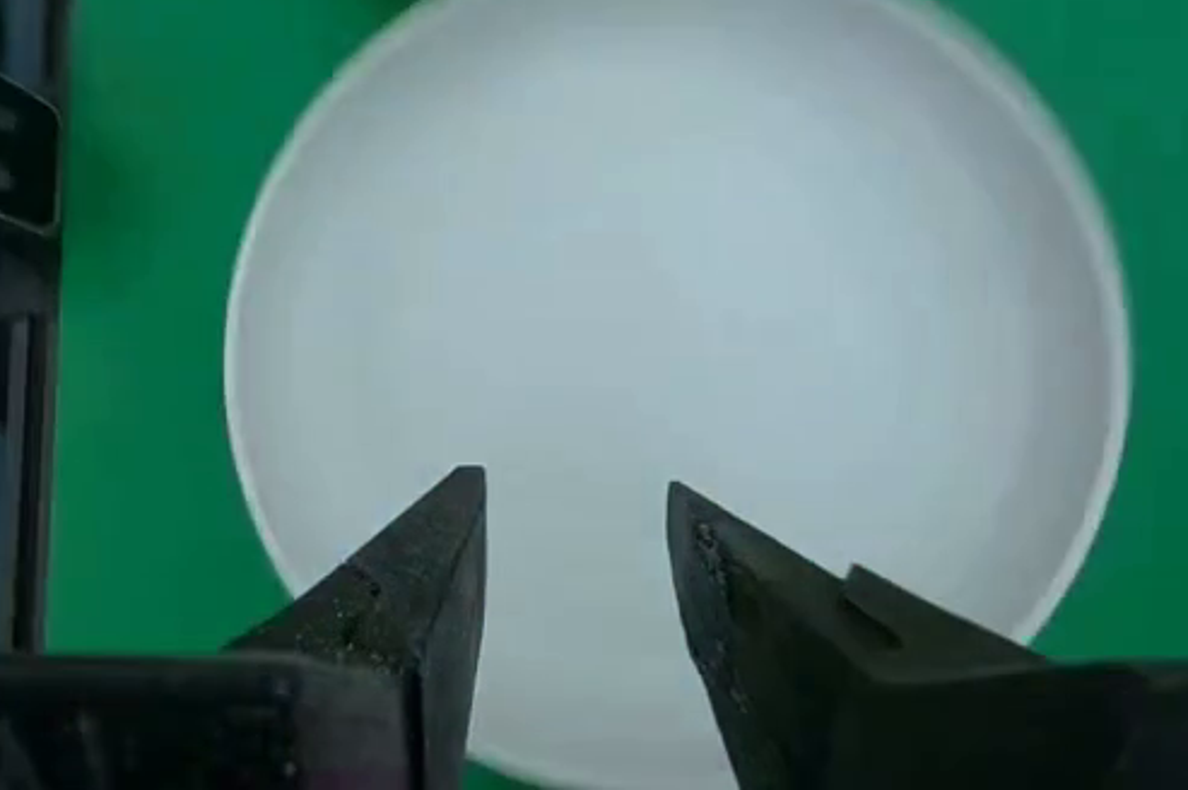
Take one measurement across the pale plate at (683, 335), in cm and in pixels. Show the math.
Actual span ≈ 19.6 cm
Edge pixels: (267, 546), (1070, 148)
Span in pixels = √((1070 − 267)² + (546 − 148)²) = 896 px
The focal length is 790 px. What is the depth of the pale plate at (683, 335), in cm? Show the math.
Depth = focal length × actual span / span in pixels = 790 × 19.6 / 896 = 17.3 cm
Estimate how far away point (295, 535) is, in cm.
18.6
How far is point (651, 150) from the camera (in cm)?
19.8
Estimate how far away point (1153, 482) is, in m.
0.170
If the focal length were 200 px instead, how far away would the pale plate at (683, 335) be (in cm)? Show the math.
Depth = focal length × actual span / span in pixels = 200 × 19.6 / 896 = 4.4 cm
